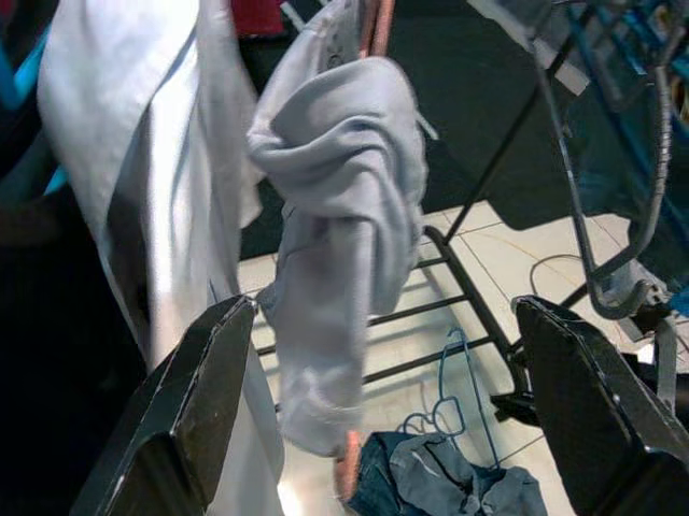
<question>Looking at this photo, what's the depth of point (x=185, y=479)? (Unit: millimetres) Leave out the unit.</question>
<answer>69</answer>
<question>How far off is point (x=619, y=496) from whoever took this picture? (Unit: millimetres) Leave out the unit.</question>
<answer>70</answer>
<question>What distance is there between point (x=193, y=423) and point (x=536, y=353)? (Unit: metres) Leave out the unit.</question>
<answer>0.074</answer>
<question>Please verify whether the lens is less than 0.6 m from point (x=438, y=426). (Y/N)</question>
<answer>N</answer>
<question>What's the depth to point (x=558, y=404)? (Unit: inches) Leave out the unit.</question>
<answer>3.4</answer>
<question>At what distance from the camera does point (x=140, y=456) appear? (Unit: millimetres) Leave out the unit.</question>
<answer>64</answer>
